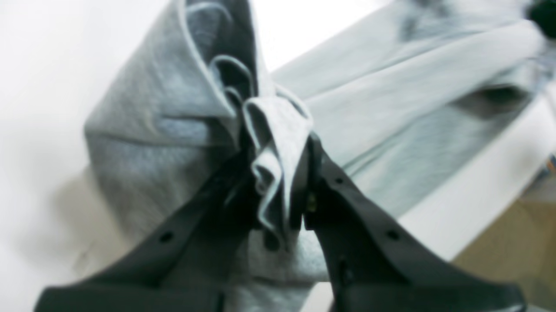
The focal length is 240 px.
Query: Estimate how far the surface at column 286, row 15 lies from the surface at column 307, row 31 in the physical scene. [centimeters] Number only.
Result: 2.3
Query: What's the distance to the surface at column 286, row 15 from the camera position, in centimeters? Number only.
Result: 20.2
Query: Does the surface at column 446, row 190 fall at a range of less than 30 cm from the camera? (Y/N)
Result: Y
